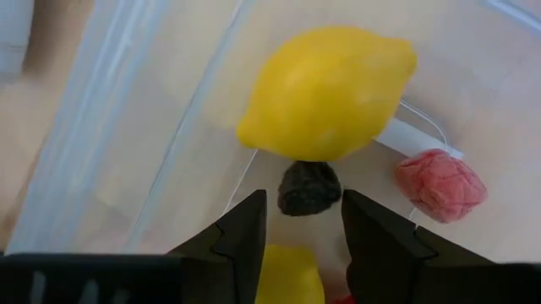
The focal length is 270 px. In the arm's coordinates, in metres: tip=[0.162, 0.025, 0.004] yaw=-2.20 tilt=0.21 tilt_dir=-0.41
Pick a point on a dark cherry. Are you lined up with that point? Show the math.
Dark cherry: at (308, 187)
Where the gripper would land: (298, 202)
Error right in the picture ≈ 0.004 m
Error up in the picture ≈ 0.009 m
Picture right, in the arm's axes = (cos(yaw), sin(yaw)) = (cos(-2.20), sin(-2.20)) = (-0.589, -0.808)
Picture up, in the arm's axes = (-sin(yaw), cos(yaw)) = (0.808, -0.589)
Move = error right * picture right + error up * picture up = 0.004 * (-0.589, -0.808) + 0.009 * (0.808, -0.589) = (0.005, -0.009) m
Goal = tip + move = (0.162, 0.025) + (0.005, -0.009) = (0.167, 0.016) m
Length of the move = sqrt(0.005^2 + (-0.009)^2) = 0.010 m
Lined up (within 0.02 m)? 0.010 < 0.02, so yes
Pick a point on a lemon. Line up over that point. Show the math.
Lemon: at (328, 91)
Where the gripper would land: (298, 202)
Error right in the picture ≈ 0.007 m
Error up in the picture ≈ 0.041 m
Picture right, in the arm's axes = (cos(yaw), sin(yaw)) = (cos(-2.20), sin(-2.20)) = (-0.589, -0.808)
Picture up, in the arm's axes = (-sin(yaw), cos(yaw)) = (0.808, -0.589)
Move = error right * picture right + error up * picture up = 0.007 * (-0.589, -0.808) + 0.041 * (0.808, -0.589) = (0.029, -0.030) m
Goal = tip + move = (0.162, 0.025) + (0.029, -0.030) = (0.191, -0.005) m
Length of the move = sqrt(0.029^2 + (-0.030)^2) = 0.042 m
Lined up already (within 0.02 m)? 0.042 >= 0.02, so no
